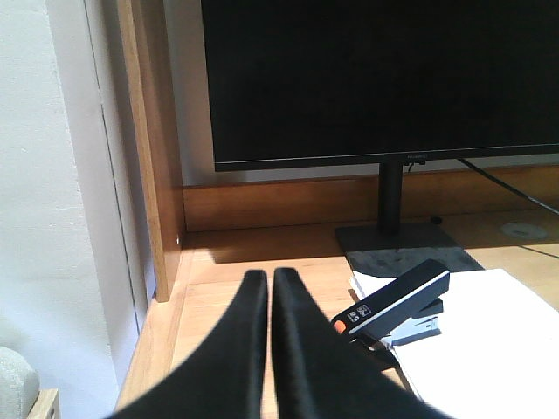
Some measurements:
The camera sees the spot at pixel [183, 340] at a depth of 466 millimetres.
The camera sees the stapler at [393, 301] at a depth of 414 millimetres.
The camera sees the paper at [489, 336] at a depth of 449 millimetres.
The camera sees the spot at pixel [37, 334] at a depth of 536 millimetres.
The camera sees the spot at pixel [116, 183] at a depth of 596 millimetres.
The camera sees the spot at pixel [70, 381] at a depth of 560 millimetres.
